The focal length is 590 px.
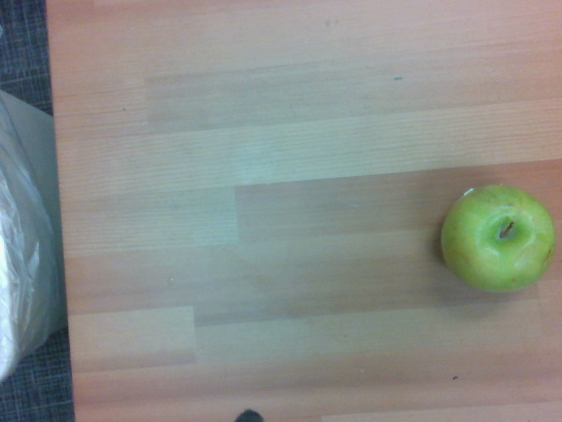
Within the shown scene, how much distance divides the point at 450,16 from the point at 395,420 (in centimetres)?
28.5

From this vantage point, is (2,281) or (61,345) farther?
(61,345)

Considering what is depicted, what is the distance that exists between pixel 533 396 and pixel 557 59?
23.4cm

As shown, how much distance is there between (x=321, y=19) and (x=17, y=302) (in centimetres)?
31.6

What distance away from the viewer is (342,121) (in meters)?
0.415

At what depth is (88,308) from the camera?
423 mm

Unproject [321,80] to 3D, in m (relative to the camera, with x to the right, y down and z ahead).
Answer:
(0.028, -0.092, 0.416)

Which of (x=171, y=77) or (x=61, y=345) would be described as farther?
(x=61, y=345)

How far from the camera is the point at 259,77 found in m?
0.417

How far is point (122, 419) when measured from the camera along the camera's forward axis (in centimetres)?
42.2

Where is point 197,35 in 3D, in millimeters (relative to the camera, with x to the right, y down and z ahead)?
(-59, -124, 419)

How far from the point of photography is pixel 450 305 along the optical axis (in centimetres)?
41.3

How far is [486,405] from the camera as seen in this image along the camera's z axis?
0.412 meters

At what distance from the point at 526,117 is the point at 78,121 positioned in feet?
1.029

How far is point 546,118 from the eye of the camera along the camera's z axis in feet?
1.339

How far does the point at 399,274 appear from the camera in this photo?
1.359 feet

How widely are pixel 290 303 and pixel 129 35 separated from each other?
0.727 feet

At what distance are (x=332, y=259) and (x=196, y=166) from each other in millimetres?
116

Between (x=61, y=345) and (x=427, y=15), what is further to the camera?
(x=61, y=345)

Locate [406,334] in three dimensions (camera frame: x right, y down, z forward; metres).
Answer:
(0.088, 0.086, 0.414)

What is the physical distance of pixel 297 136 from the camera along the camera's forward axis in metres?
0.416
